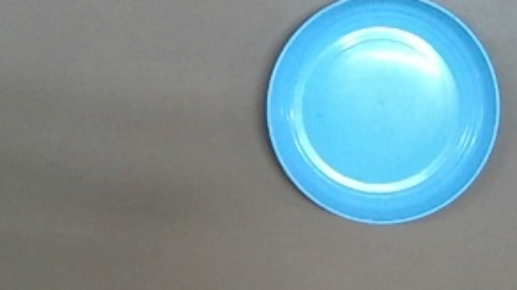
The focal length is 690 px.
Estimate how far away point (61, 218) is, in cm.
60.5
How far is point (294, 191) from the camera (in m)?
0.604
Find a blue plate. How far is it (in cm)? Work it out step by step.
Position in the image: (381, 99)
Endpoints: (268, 107), (498, 107)
Size in the image = 498 - 268 = 230 px
Real size: about 19.7 cm
Distance = focal length * real size / size in the image = 690 * 19.7 / 230 = 59.1 cm
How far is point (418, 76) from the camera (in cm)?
59.7
